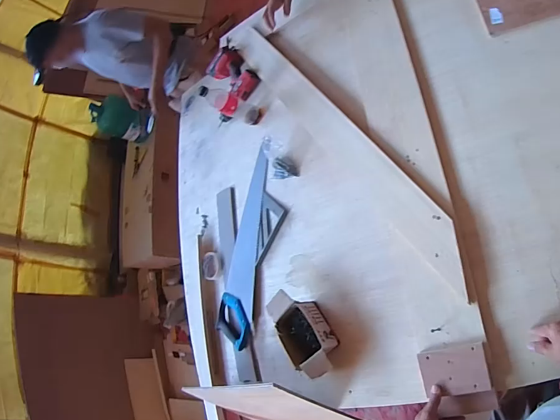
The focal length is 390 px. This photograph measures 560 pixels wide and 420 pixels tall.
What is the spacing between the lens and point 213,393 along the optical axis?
1013 millimetres

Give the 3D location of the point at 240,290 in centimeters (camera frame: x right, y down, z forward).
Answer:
(-12.6, 23.5, 113.2)

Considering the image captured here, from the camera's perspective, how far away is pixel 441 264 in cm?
73.0

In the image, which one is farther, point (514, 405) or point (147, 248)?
point (147, 248)

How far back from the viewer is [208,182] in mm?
1343

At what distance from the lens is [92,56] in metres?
1.44

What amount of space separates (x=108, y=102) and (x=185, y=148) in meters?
1.30

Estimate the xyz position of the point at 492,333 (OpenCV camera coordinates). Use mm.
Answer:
(409, 258, 660)

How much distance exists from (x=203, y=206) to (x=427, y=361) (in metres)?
0.91

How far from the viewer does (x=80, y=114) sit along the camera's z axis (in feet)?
9.71

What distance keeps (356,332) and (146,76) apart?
1343 mm

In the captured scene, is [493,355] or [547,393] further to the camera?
[493,355]

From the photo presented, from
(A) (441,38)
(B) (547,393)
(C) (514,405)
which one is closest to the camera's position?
(B) (547,393)

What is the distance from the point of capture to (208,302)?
49.12 inches

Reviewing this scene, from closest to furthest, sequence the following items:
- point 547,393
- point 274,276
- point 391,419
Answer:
point 547,393
point 274,276
point 391,419

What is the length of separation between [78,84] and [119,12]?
2049mm

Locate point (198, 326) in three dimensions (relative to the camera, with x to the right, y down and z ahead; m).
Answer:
(-0.287, 0.375, 1.226)

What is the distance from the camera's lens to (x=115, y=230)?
3189 mm

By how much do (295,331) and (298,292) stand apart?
112 mm

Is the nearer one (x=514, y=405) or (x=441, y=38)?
(x=514, y=405)

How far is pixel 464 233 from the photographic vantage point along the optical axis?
736mm

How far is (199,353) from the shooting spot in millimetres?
1218

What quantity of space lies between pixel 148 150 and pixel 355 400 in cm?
222.2
